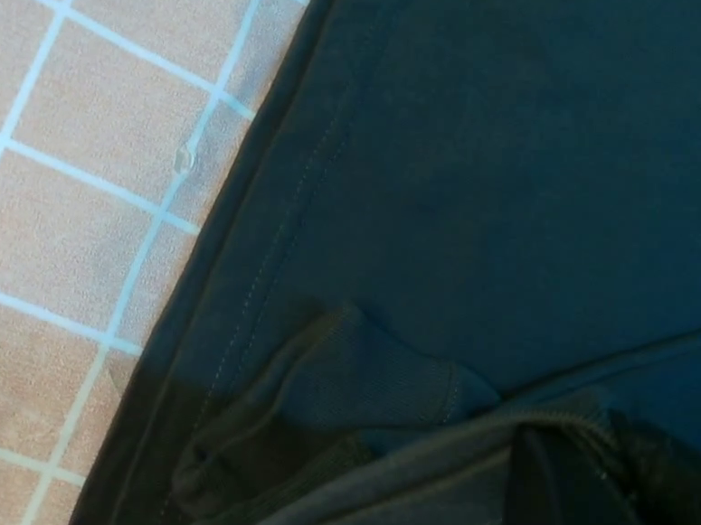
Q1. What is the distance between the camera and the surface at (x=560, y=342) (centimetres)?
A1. around 29 cm

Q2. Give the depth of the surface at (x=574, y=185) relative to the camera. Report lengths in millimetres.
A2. around 293 mm

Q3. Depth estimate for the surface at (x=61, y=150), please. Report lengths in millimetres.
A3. around 216 mm

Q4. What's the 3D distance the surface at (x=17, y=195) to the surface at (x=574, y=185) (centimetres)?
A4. around 18 cm

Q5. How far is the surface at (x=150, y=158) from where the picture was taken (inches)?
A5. around 9 in

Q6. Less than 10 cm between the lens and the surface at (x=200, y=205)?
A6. no

